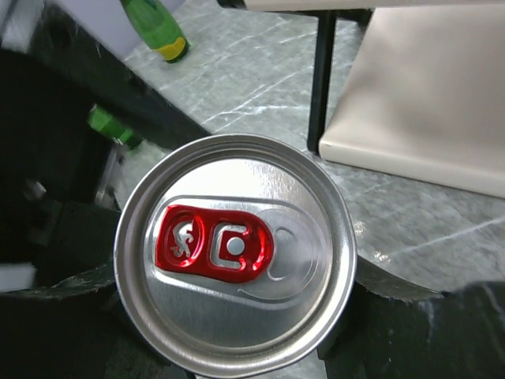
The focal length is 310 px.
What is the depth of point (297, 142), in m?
0.40
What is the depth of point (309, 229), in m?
0.07
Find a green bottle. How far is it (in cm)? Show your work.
Pixel: (151, 20)
Edges: (140, 36), (170, 14)
Size in the image = √((170 - 140)² + (36 - 14)²) = 37 px
Real size ≈ 6.5 cm
Depth = focal length · real size / size in the image = 310 · 6.5 / 37 = 54.5 cm
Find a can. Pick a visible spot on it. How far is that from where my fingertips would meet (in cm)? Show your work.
Where the fingertips would meet: pixel (247, 226), depth ≈ 14.9 cm
Can: pixel (235, 257), depth ≈ 7.4 cm
Forward = object depth - fingertip depth = 7.4 - 14.9 = -7.5 cm
Right of the fingertips ≈ 0.0 cm
Down from the fingertips ≈ -0.2 cm
Distance = √(forward² + right² + down²) = √((-7.5)² + 0.0² + (-0.2)²) = 7.5 cm
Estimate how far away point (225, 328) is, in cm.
7.2
